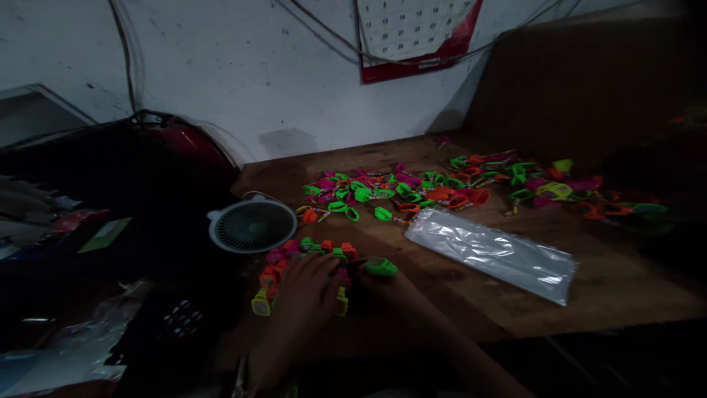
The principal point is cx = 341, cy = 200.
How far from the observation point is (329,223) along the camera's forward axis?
50.6cm

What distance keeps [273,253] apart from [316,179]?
16.76 inches

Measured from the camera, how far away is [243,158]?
89.2cm

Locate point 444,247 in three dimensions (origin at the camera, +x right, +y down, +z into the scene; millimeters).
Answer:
(235, 143, 398)

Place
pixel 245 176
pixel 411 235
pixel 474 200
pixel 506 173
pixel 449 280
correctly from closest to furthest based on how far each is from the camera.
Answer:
pixel 449 280
pixel 411 235
pixel 474 200
pixel 506 173
pixel 245 176

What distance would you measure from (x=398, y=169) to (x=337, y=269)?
0.516 m

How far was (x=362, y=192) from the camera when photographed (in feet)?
1.777

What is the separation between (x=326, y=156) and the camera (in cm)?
83.5

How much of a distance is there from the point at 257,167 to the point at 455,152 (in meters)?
0.879

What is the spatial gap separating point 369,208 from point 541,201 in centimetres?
43.8

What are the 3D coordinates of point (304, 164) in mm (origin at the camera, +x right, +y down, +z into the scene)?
(-168, -219, 809)

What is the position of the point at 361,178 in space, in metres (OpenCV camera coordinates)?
(0.067, -0.097, 0.583)

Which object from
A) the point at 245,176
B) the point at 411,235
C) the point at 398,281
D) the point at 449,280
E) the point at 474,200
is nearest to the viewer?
the point at 398,281

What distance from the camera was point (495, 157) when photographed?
59.9cm

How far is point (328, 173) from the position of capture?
0.675 metres

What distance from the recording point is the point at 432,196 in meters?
0.498

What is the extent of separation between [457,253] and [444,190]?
235 mm

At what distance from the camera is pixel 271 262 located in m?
0.348

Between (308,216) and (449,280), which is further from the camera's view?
(308,216)

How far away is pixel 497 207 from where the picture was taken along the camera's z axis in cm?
47.2

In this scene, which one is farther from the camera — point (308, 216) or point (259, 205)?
point (308, 216)

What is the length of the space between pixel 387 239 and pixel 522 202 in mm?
380

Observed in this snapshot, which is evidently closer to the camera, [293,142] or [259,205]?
[259,205]
